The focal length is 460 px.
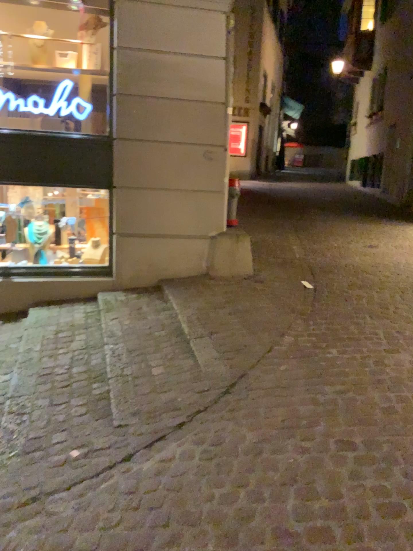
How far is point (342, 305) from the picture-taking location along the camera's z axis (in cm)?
401

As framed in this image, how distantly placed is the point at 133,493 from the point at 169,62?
387 centimetres

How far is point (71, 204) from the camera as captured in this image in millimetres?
4742

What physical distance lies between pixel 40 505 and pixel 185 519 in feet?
2.16

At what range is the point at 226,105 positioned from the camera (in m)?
4.64

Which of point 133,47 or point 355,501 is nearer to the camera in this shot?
point 355,501

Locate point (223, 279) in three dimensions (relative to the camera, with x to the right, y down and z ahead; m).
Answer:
(0.18, 0.11, 4.69)

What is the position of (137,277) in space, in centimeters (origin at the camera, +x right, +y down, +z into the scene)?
(-71, 9, 480)

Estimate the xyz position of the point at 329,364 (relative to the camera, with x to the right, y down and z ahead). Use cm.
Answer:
(81, 62, 299)

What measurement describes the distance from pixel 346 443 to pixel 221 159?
3307 millimetres

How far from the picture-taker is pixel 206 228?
16.0ft

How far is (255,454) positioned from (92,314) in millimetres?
2455

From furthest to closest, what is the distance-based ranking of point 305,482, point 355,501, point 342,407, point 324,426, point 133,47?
point 133,47
point 342,407
point 324,426
point 305,482
point 355,501

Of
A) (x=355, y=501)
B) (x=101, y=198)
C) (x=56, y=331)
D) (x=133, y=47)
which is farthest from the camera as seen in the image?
(x=101, y=198)

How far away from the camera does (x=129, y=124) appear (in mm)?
4500

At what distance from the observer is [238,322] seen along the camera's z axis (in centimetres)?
371

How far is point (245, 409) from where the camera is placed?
8.41ft

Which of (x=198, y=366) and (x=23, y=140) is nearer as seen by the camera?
(x=198, y=366)

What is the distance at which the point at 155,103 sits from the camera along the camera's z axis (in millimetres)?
4508

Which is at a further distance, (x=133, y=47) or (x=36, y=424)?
(x=133, y=47)

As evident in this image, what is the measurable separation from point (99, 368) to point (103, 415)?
0.60 m

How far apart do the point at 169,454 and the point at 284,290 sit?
8.05ft

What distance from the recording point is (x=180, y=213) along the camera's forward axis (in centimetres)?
479
